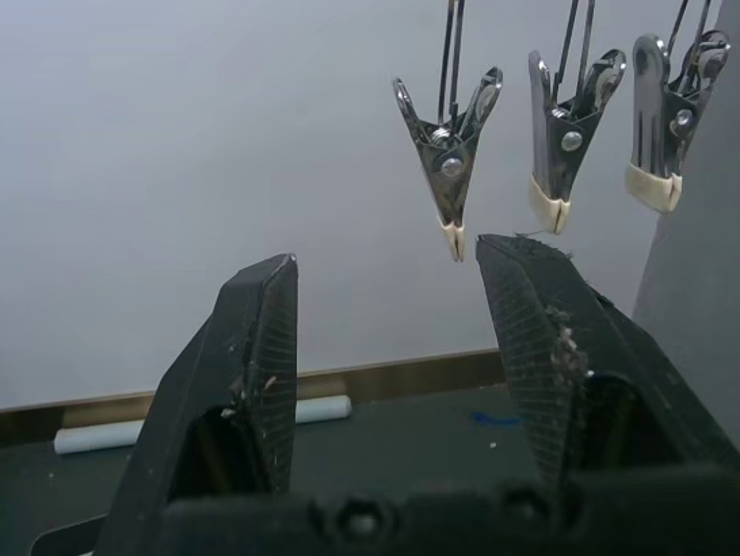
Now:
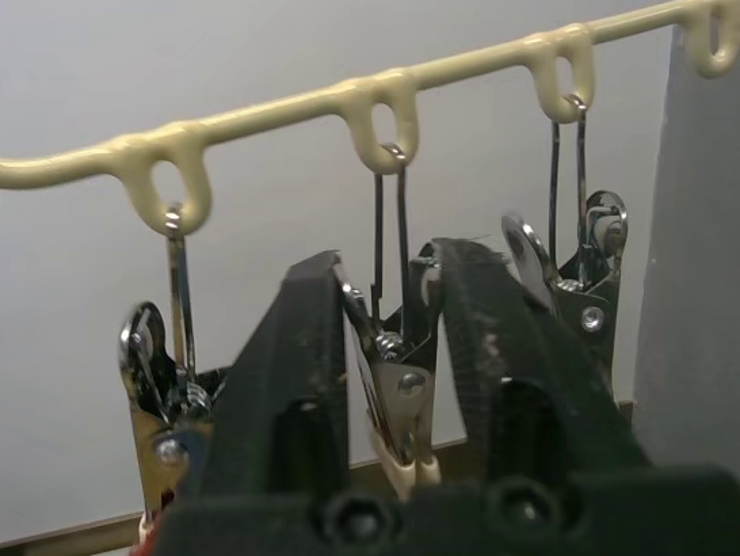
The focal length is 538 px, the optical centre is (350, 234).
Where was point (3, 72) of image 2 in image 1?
out of view
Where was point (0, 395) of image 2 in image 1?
[55, 273]
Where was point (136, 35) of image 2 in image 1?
out of view
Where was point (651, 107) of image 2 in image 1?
hidden
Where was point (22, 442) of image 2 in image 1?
[73, 318]
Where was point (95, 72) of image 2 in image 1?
out of view
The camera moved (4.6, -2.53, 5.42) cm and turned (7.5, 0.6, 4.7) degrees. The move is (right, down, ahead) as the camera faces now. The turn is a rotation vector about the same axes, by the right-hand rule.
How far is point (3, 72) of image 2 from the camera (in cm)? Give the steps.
Match in image 1: out of view, so can't triangulate
Depth by eye ~ 65.9 cm
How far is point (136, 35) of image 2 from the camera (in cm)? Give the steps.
Match in image 1: out of view, so can't triangulate
Depth by eye ~ 66.5 cm
